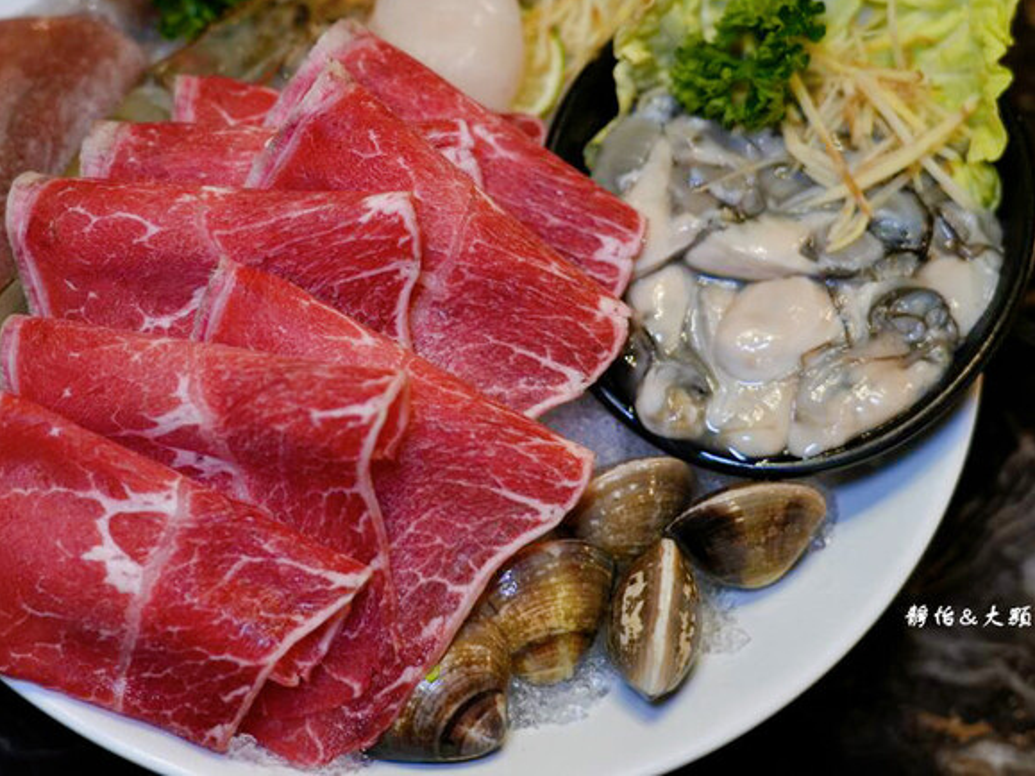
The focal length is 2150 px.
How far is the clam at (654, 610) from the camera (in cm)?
55.4
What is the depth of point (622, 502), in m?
0.554
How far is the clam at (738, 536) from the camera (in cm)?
56.7
